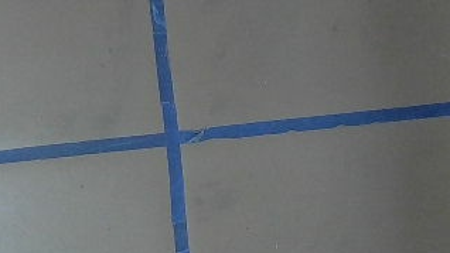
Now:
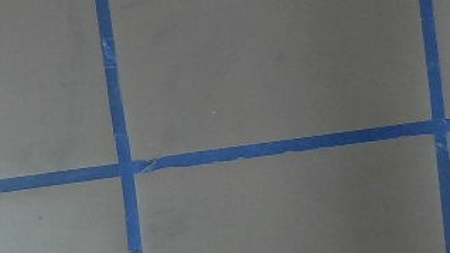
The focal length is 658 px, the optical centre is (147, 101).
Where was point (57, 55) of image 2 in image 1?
[104, 19]
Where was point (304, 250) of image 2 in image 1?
[353, 228]
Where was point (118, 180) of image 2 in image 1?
[163, 150]
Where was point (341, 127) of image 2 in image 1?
[396, 102]
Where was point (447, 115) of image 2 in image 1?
out of view
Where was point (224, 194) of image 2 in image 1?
[272, 168]
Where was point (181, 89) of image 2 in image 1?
[232, 58]
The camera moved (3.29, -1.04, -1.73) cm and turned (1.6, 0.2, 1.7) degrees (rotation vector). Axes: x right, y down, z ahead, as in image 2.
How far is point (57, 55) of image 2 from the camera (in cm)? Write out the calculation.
In image 1: (104, 19)
Lens distortion: small
With the camera's turn undone = (104, 19) rotated by (-1.6, -0.2, -1.7) degrees = (100, 39)
Shift in x = 100 - 57 = 43 px
Pixels from centre = 100 - 147 = -47 px
Depth = (focal length · move right - pixels from centre · move ahead) / shift = (658 · 3.29 - (-47) · (-1.73)) / 43 = (2164.82 - 81.31) / 43 = 2083.51 / 43 = 48.5 cm
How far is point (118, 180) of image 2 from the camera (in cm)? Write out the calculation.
In image 1: (163, 150)
Lens distortion: small
With the camera's turn undone = (163, 150) rotated by (-1.6, -0.2, -1.7) degrees = (162, 168)
Shift in x = 162 - 118 = 44 px
Pixels from centre = 162 - 147 = 15 px
Depth = (focal length · move right - pixels from centre · move ahead) / shift = (658 · 3.29 - 15 · (-1.73)) / 44 = (2164.82 - (-25.95)) / 44 = 2190.77 / 44 = 49.8 cm
